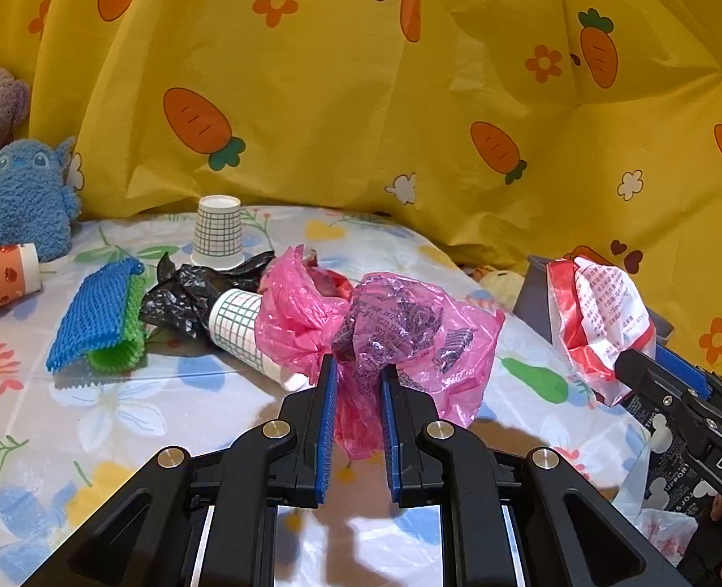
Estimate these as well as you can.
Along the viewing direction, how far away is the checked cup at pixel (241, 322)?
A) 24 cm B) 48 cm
A) 24 cm
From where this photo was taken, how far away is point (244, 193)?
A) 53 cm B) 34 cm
A) 53 cm
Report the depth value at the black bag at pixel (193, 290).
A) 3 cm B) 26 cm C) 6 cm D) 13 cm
B) 26 cm
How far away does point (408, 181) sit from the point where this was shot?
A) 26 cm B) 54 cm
B) 54 cm
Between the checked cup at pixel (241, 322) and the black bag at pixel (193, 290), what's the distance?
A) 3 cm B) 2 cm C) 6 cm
C) 6 cm
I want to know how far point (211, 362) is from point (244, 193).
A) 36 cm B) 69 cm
A) 36 cm
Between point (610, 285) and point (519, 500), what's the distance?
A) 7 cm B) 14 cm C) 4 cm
B) 14 cm
